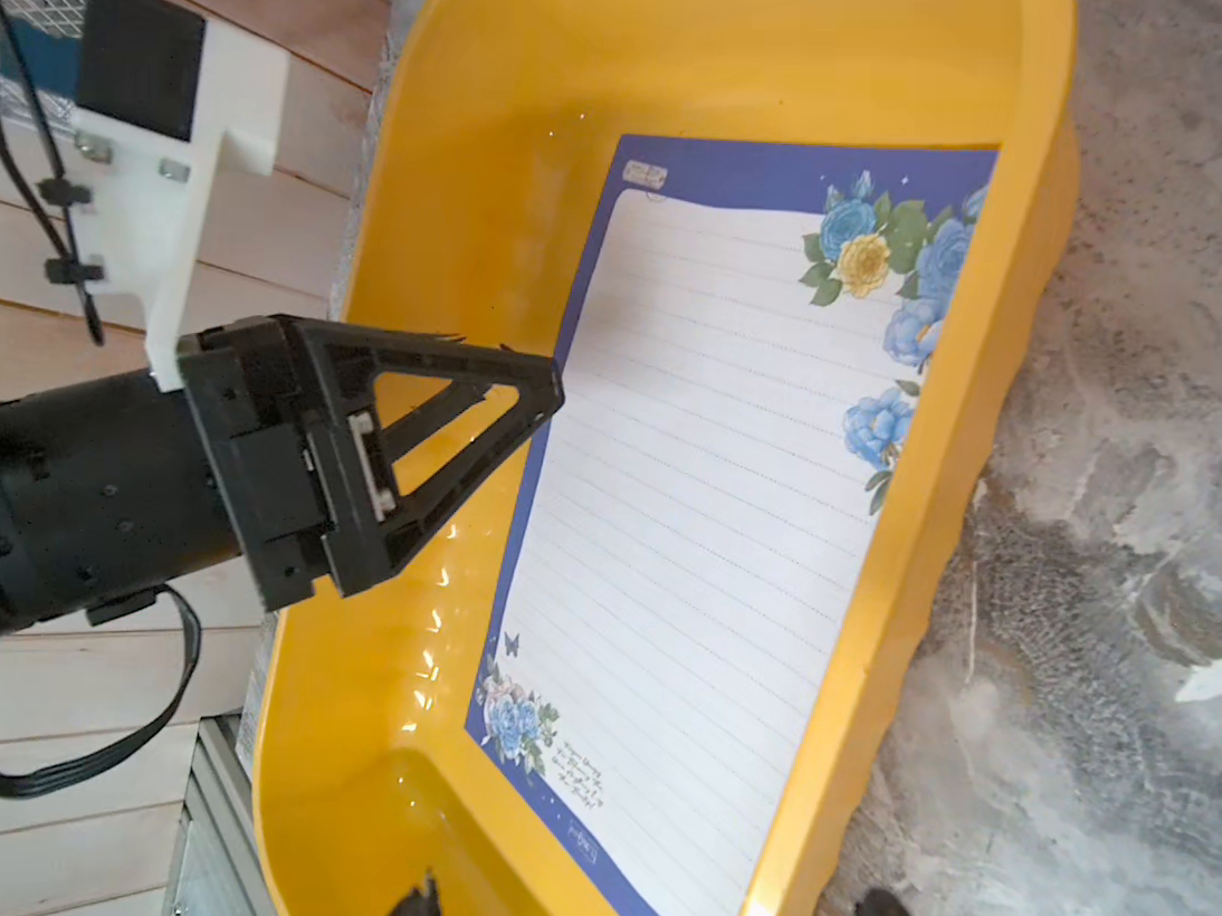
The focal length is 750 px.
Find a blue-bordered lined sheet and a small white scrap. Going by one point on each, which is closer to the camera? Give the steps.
Blue-bordered lined sheet: pixel (771, 261), depth: about 24.2 cm
Small white scrap: pixel (1218, 676), depth: about 15.9 cm
Comparison: 15.9 < 24.2
Answer: small white scrap
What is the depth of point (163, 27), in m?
0.196
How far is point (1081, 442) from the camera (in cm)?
18.0
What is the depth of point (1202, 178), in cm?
16.7
